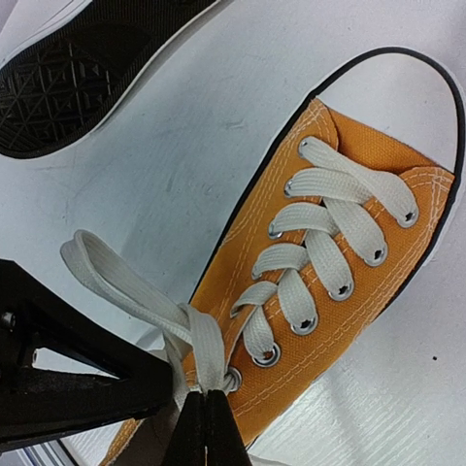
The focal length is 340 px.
1. What forward advance puts the fingertips level with the orange canvas shoe? Answer in centimeters.
Approx. 4 centimeters.
2. To center the gripper's aim on the orange canvas shoe, which vertical direction in the camera picture?
Up in the wrist-cam view.
3. Where does the orange canvas shoe sit, left or right, with respect to the gripper?
Right, I think.
